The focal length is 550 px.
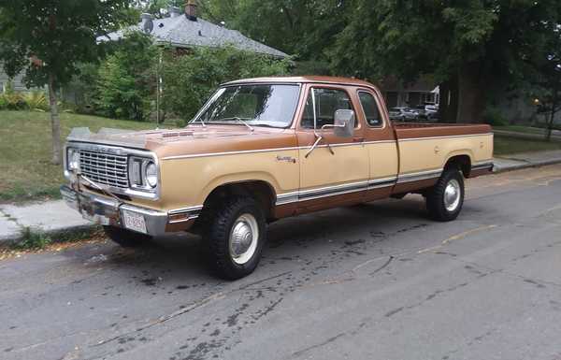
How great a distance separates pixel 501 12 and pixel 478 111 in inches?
160

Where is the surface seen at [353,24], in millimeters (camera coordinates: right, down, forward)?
(2688, -5684, 20078)

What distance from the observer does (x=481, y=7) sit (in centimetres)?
1534

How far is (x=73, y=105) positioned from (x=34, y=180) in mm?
13908

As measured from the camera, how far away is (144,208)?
4871 millimetres

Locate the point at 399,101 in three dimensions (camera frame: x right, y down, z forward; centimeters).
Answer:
(1224, -806, 5628)

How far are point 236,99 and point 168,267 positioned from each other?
218 centimetres

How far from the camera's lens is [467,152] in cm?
837

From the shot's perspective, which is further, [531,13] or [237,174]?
[531,13]

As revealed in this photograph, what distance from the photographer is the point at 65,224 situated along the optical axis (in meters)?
6.79

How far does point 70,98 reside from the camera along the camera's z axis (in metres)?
22.5

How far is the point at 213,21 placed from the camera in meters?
49.2

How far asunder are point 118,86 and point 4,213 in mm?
13677

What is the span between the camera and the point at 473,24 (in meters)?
14.9

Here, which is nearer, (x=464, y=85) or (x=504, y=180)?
(x=504, y=180)

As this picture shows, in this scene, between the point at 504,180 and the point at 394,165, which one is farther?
the point at 504,180

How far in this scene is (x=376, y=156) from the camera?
676cm

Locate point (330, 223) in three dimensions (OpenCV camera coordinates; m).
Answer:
(0.71, 0.63, 7.83)

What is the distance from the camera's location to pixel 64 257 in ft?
19.7

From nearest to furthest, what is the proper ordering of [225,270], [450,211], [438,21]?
[225,270], [450,211], [438,21]

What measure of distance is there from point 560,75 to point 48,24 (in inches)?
839

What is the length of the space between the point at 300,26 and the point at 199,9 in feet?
48.2

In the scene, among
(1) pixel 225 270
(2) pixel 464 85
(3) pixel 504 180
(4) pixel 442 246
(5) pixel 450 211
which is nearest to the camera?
(1) pixel 225 270
